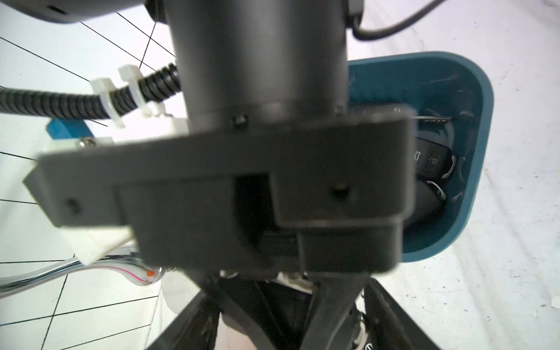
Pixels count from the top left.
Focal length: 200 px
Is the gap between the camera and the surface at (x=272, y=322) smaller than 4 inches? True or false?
true
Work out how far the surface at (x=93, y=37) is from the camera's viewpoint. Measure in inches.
13.9 inches
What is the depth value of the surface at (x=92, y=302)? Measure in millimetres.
341 millimetres
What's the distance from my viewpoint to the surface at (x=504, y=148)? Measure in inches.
6.7 inches
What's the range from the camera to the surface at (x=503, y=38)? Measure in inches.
7.4 inches
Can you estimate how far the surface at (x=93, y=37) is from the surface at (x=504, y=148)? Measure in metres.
0.604 metres
